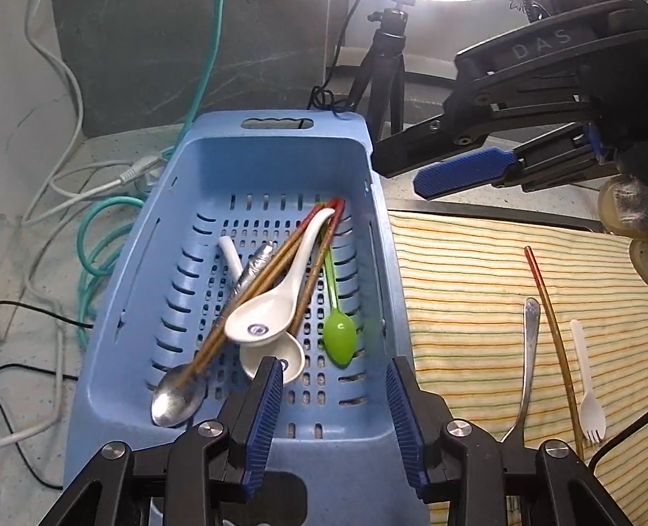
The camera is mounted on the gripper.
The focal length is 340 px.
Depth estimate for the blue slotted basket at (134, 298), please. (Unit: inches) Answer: approx. 7.7 inches
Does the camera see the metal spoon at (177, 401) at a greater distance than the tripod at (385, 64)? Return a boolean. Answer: false
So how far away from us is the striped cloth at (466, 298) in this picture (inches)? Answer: approx. 9.6 inches
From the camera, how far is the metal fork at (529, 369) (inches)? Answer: approx. 8.1 inches
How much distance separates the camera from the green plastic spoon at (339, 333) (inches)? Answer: approx. 9.4 inches
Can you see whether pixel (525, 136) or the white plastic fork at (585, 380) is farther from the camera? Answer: pixel (525, 136)
